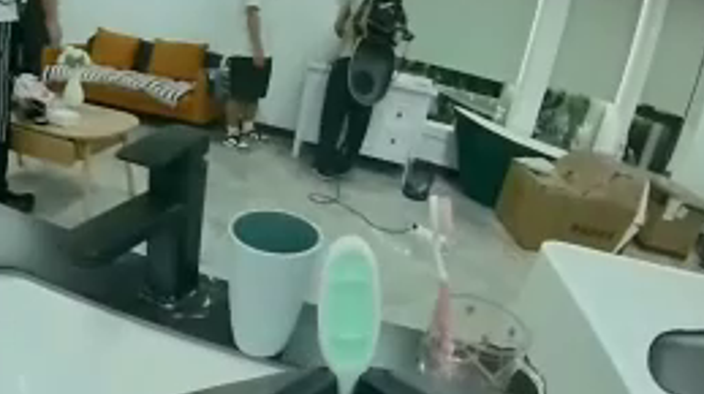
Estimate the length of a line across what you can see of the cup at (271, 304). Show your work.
Physical size ~ 13.2 cm
Edge pixels: (269, 355), (277, 211)
Size in pixels = sqrt((277 - 269)**2 + (355 - 211)**2) = 144 px
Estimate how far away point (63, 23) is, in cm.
366.9
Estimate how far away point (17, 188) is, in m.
1.87
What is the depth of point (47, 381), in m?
0.28
